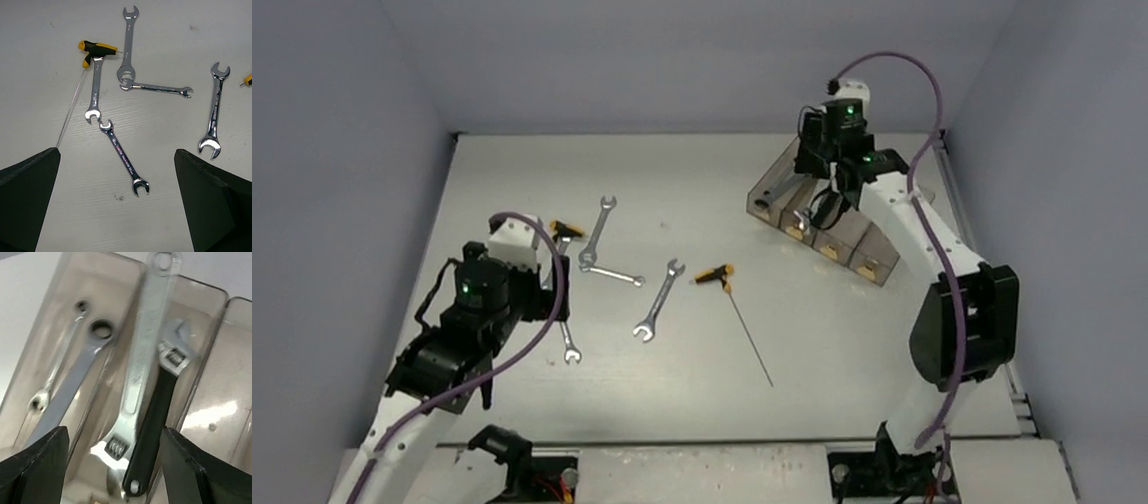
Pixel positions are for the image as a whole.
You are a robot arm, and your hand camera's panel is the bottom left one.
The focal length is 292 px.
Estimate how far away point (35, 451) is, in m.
0.107
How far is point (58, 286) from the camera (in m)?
0.339
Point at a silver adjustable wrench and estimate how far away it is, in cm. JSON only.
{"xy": [141, 364], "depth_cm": 27.6}
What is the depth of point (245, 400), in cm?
30.4
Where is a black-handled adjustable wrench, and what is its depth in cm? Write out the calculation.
Location: (156, 417)
Endpoints: (139, 495), (185, 320)
Apparent size = sqrt((185 - 139)^2 + (495 - 320)^2) = 181 px
Actual size ≈ 18.7 cm
Distance from the camera = focal length * actual size / apparent size = 292 * 18.7 / 181 = 30.2 cm
